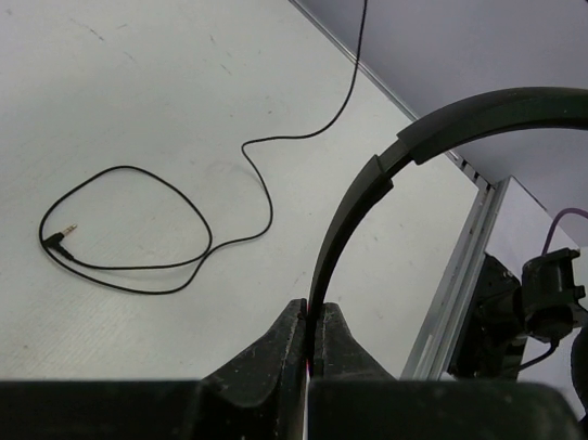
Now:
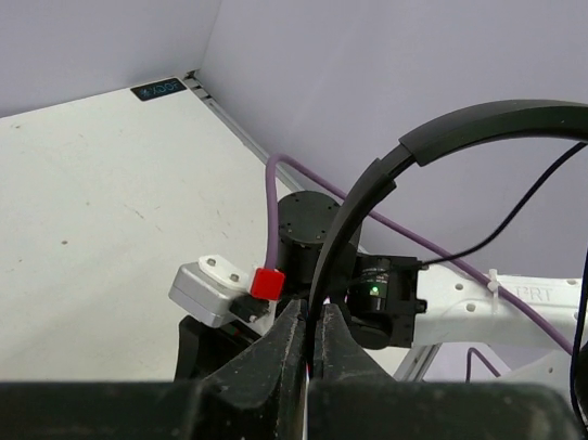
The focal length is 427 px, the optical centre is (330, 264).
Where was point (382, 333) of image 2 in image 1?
moved
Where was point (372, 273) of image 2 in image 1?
moved
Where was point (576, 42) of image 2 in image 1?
out of view
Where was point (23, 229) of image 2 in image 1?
out of view
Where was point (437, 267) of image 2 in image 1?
moved
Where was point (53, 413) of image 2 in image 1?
on the gripper
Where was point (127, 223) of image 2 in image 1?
[81, 47]
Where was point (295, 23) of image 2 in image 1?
out of view
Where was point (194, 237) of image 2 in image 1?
[185, 72]
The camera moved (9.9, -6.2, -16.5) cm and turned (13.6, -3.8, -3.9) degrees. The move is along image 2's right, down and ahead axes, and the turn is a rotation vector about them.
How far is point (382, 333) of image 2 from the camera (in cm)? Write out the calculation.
Same point in image 1: it moved, so can't triangulate
Depth by eye ≈ 36.9 cm
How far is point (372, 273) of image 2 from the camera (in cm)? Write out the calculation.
Same point in image 1: it moved, so can't triangulate
Depth by eye ≈ 38.7 cm
